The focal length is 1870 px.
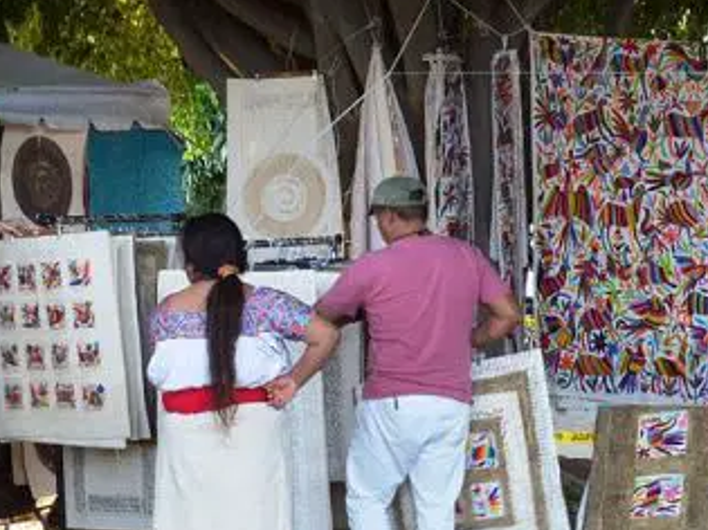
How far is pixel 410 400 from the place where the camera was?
635 cm

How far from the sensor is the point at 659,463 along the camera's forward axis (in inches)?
263

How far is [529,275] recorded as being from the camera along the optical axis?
7840 mm

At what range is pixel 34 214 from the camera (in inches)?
336

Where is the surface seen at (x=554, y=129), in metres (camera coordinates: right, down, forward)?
(0.84, -0.57, 7.84)

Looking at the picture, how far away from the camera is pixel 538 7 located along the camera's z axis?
878 cm

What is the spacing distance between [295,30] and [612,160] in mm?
2021

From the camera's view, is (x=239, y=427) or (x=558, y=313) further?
(x=558, y=313)

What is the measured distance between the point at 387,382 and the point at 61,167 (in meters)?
2.90

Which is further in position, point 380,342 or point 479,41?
point 479,41

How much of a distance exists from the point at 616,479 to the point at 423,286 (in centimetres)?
106

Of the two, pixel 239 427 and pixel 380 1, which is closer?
pixel 239 427

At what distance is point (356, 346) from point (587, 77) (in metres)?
1.66

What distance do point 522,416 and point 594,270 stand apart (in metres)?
1.30

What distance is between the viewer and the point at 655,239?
7.68m

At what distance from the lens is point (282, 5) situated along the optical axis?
9250 mm

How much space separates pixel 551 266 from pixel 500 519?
1.52m

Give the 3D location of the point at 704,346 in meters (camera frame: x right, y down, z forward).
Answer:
(1.44, 0.33, 7.61)

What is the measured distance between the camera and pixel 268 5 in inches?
362

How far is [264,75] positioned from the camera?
899 cm

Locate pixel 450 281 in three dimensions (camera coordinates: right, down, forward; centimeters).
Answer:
(33, 6, 638)
